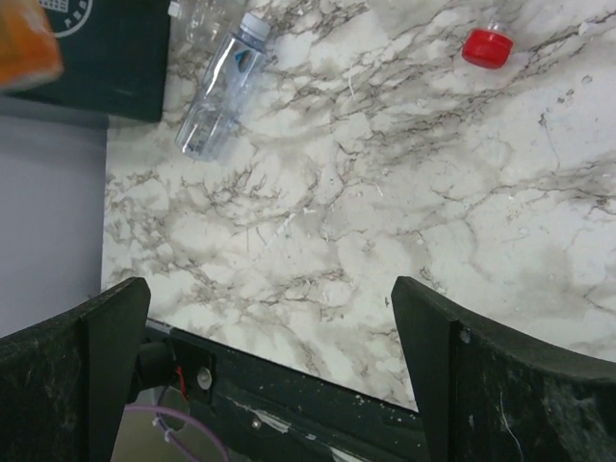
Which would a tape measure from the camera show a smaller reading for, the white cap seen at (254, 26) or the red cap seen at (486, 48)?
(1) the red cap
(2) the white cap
(1)

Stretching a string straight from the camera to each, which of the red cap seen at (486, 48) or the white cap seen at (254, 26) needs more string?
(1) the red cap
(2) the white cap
(2)

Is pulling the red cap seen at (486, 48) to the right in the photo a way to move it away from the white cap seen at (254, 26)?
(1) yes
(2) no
(1)

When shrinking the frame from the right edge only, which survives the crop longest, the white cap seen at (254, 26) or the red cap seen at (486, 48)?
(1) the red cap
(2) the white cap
(2)

